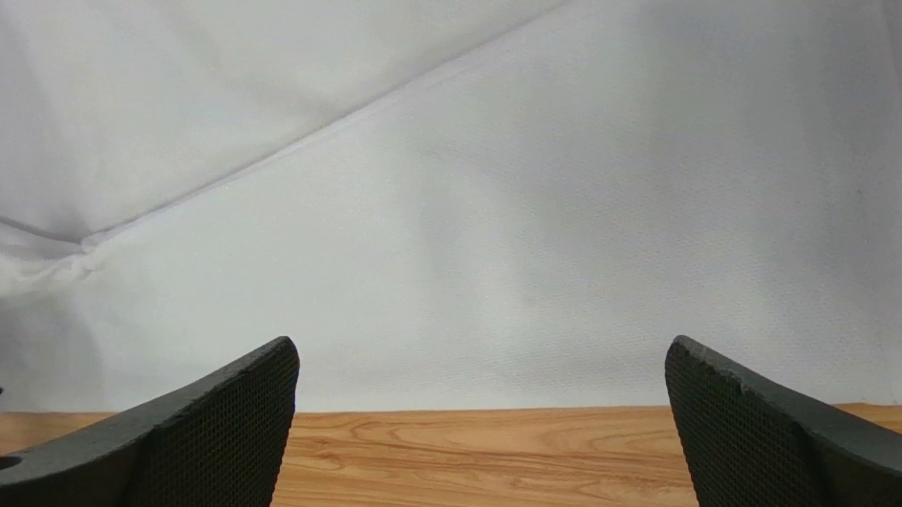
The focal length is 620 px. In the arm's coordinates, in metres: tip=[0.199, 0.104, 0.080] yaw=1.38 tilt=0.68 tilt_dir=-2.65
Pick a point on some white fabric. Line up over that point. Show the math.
White fabric: pixel (612, 184)
Where the gripper would land: (580, 251)
Offset right in the picture ≈ 0.010 m
Offset up in the picture ≈ 0.023 m
Picture right, in the arm's axes = (cos(yaw), sin(yaw)) = (cos(1.38), sin(1.38)) = (0.190, 0.982)
Picture up, in the arm's axes = (-sin(yaw), cos(yaw)) = (-0.982, 0.190)
Move = offset right × picture right + offset up × picture up = 0.010 × (0.190, 0.982) + 0.023 × (-0.982, 0.190) = (-0.021, 0.014) m
New position = tip + move = (0.199, 0.104) + (-0.021, 0.014) = (0.178, 0.118) m
Distance to move = √((-0.021)² + 0.014²) = 0.025 m
Lined up before moving (within 0.02 m)? 0.025 ≥ 0.02, so no
